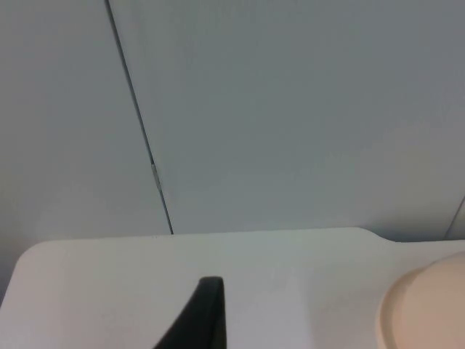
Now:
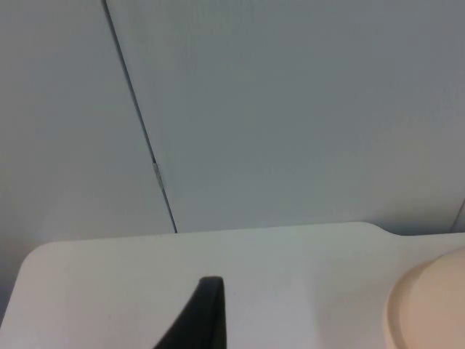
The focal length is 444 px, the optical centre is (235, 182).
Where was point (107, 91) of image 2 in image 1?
[107, 91]
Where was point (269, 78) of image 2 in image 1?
[268, 83]
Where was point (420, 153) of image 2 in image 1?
[416, 160]
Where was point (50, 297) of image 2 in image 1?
[45, 295]
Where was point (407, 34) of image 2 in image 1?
[405, 42]
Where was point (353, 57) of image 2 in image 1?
[352, 63]
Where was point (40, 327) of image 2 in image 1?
[34, 325]
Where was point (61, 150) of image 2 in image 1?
[60, 148]
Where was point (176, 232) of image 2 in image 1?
[173, 233]
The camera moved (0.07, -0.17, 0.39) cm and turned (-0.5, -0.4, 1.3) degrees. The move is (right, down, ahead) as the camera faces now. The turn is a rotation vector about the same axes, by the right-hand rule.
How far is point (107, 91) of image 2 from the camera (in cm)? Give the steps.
Match in image 1: (107, 91)
Lens distortion: small
With the camera's turn undone = (107, 91) rotated by (0.5, 0.4, -1.3) degrees = (108, 90)
Shift in x = 108 - 107 = 1 px, too small to triangulate
Depth by eye ≈ 44.6 cm
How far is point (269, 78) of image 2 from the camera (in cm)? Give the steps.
Match in image 1: (268, 83)
Lens distortion: small
With the camera's turn undone = (268, 83) rotated by (0.5, 0.4, -1.3) degrees = (269, 78)
Shift in x = 269 - 269 = 0 px, too small to triangulate
Depth by eye ≈ 44.1 cm
